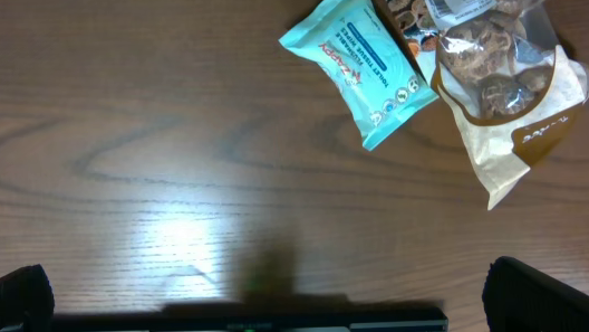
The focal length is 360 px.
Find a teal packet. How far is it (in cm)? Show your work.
Position in the image: (341, 38)
Edges: (317, 6), (408, 119)
Size in the image = √((408 - 317)² + (119 - 6)²) = 145 px
True size ≈ 12.4 cm
Distance = focal length × true size / size in the image = 360 × 12.4 / 145 = 30.8 cm
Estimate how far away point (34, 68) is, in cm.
32.3
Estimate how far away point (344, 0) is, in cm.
30.1
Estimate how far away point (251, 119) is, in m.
0.34
